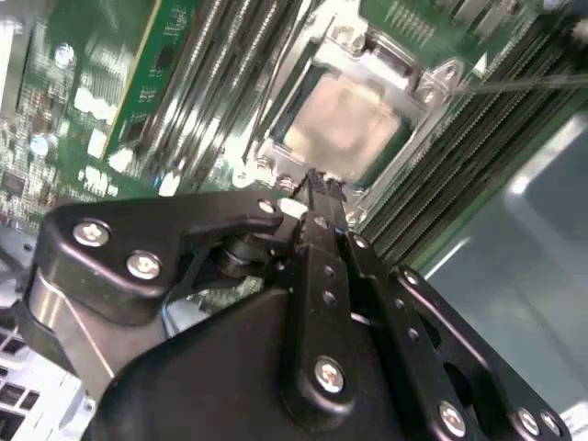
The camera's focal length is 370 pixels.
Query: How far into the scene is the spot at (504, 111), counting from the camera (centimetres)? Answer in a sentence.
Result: Relative to the camera, the spot at (504, 111) sits at a depth of 16.8 cm.
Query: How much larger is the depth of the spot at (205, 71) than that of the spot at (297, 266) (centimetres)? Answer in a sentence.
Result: How much farther the spot at (205, 71) is than the spot at (297, 266) from the camera: 6.2 cm.
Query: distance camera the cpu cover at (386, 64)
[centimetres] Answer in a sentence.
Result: The z-distance from the camera to the cpu cover at (386, 64) is 15.4 cm.
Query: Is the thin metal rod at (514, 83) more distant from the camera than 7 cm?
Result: yes
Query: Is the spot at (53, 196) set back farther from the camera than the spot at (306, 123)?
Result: yes
